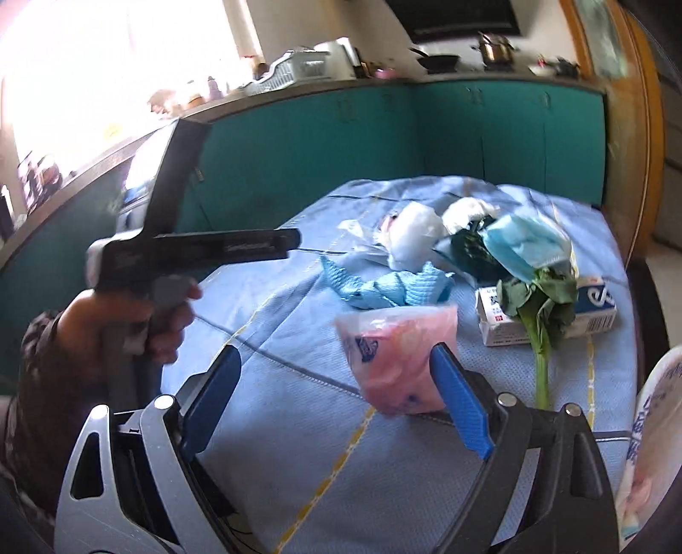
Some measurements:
Given point (444, 249) and point (496, 147), return the one closer to the camera. Tell me briefly. Answer: Checking point (444, 249) against point (496, 147), the one with less depth is point (444, 249).
What's the camera depth reading for point (335, 221)? Tell me briefly. Answer: In camera coordinates, point (335, 221) has a depth of 42.2 cm.
Guess how far point (185, 234) is from the lens. Tell me briefly. Answer: From the viewpoint of this photo, point (185, 234) is 13.0 cm away.
What's the depth of point (218, 205) in this frame? Tell me briefly. Answer: The estimated depth of point (218, 205) from the camera is 68.9 cm.
i need the depth for point (458, 126)
Tell me briefly. Answer: From the viewpoint of this photo, point (458, 126) is 131.6 cm away.
